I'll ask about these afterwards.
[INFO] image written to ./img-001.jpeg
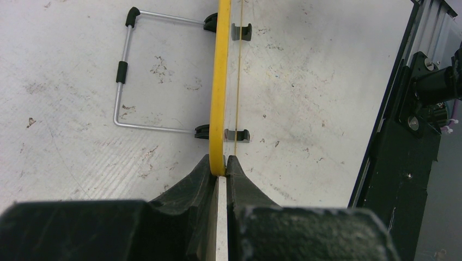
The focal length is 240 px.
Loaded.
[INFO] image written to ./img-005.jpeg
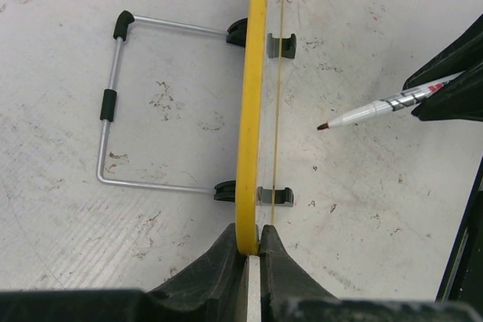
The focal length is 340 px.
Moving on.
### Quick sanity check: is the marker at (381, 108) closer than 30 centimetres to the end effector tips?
yes

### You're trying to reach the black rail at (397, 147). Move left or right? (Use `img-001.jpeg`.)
right

